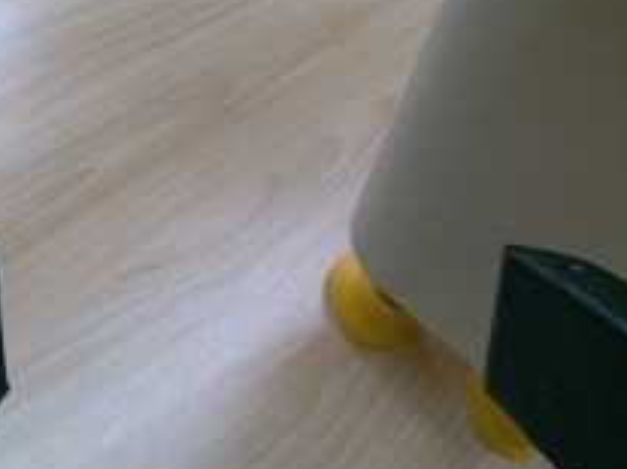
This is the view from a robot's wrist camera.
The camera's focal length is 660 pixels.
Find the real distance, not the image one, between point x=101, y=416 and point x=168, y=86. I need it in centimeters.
They're about 18.6 centimeters apart.
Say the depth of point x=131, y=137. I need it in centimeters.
Estimated at 33.0 centimeters.
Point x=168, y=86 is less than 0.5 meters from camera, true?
Yes
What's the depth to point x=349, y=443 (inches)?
I'd estimate 10.7 inches.
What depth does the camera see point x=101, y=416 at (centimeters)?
Maybe 25.1 centimeters.
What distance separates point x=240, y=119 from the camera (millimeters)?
That's 353 millimeters.
